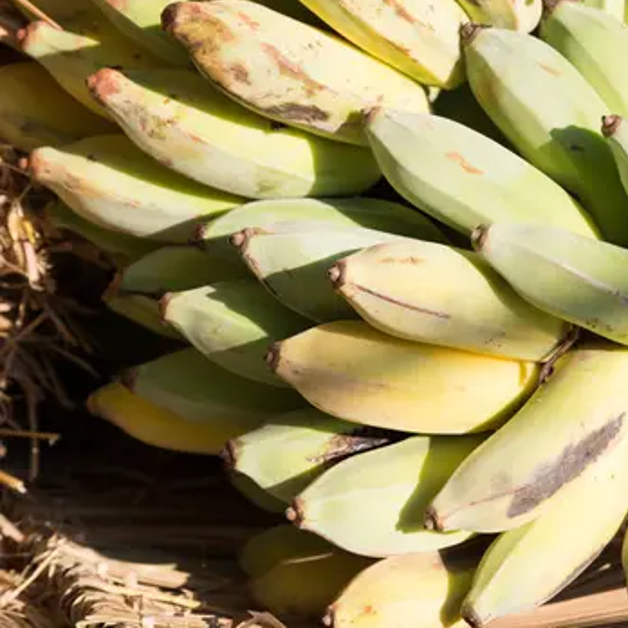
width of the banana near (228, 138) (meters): 0.035
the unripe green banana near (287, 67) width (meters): 0.041
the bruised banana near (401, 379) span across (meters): 0.035
